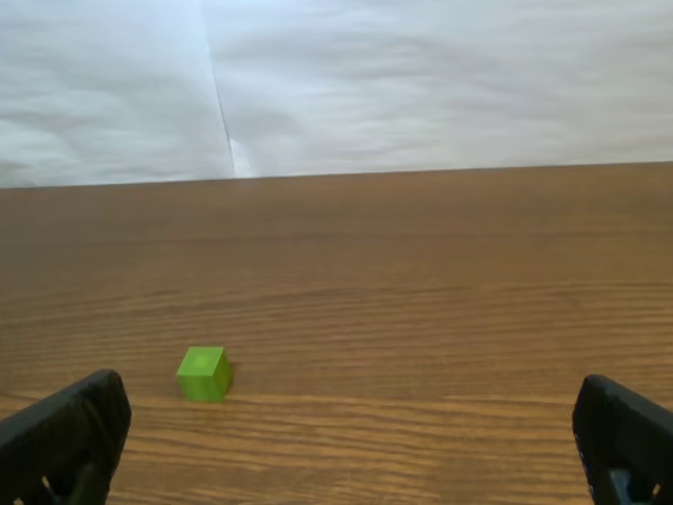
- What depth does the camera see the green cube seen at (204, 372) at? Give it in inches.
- The distance from the camera to the green cube seen at (204, 372) is 12.2 in.
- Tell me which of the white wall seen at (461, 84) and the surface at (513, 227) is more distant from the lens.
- Ranking the white wall seen at (461, 84) and the surface at (513, 227) by depth, the farther comes out as the white wall seen at (461, 84).
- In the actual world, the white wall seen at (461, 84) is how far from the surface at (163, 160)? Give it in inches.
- The surface at (163, 160) lies at a distance from the white wall seen at (461, 84) of about 16.6 in.
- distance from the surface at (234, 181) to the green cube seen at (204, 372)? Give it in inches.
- The real-world distance between the surface at (234, 181) and the green cube seen at (204, 372) is approximately 15.5 in.
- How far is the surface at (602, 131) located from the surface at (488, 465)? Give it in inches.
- The distance of the surface at (602, 131) from the surface at (488, 465) is about 19.1 in.
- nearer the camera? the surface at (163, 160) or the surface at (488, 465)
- In this photo, of the surface at (163, 160) and the surface at (488, 465), the one closer to the camera is the surface at (488, 465).
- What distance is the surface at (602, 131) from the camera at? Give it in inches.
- The picture puts the surface at (602, 131) at a depth of 22.4 in.
